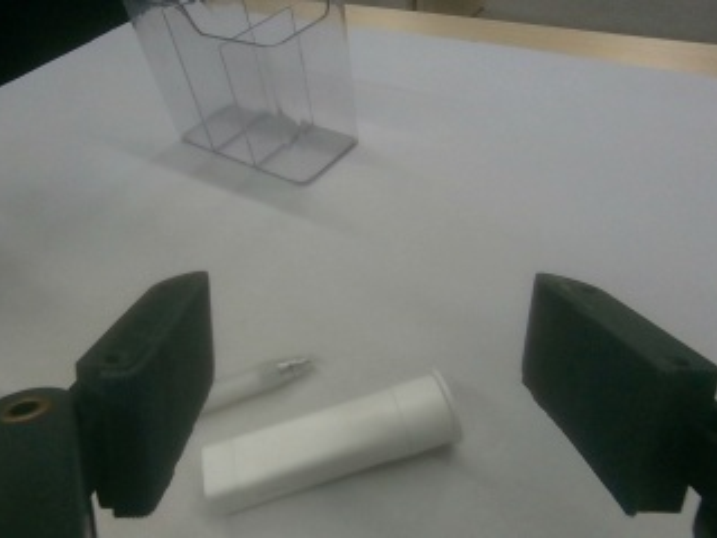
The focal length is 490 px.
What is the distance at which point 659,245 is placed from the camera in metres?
0.24

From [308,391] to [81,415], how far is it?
14.3cm

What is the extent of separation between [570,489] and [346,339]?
3.98 inches

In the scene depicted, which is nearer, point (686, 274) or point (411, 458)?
point (411, 458)

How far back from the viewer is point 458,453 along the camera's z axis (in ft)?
0.59

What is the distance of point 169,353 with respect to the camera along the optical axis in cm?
7.4

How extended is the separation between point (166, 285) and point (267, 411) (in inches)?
4.76

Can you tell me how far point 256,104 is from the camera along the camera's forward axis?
0.27 metres

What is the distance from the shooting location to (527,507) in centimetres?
16.6

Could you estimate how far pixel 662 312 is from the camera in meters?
0.21

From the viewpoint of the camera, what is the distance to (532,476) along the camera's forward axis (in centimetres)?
17.2

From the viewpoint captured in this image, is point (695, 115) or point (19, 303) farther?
point (695, 115)

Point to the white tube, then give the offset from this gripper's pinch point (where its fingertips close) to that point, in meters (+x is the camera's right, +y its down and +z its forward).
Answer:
(332,442), offset (-0.010, 0.052, 0.051)

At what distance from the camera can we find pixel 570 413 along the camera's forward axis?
0.290 ft

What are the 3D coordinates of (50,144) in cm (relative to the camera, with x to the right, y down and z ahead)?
(-24.5, -9.9, 36.9)

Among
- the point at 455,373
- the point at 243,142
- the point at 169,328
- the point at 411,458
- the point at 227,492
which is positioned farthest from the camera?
the point at 243,142

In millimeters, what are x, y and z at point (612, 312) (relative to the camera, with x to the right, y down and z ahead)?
(42, 7, 84)

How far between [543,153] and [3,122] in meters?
0.44
